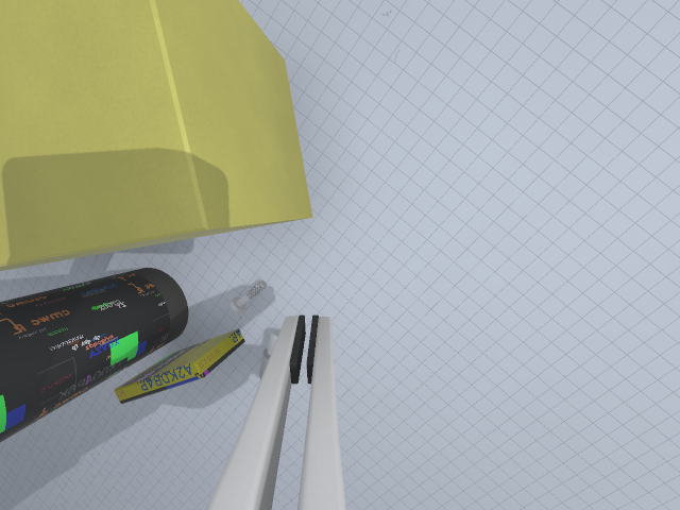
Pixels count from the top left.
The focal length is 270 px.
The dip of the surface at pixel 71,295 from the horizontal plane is 90 deg.
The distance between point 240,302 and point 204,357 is 34 mm.
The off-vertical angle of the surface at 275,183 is 0 deg.
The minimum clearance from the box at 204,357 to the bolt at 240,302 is 14 mm.
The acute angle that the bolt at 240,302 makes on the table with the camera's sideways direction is 39 deg.
